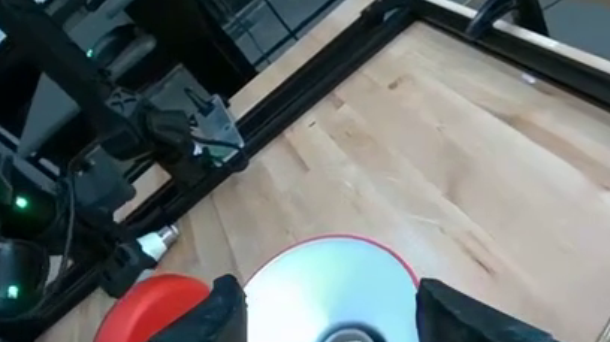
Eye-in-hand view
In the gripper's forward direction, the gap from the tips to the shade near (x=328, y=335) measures 0.192 m.
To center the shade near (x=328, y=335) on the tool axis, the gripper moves 0.015 m right and 0.138 m down.
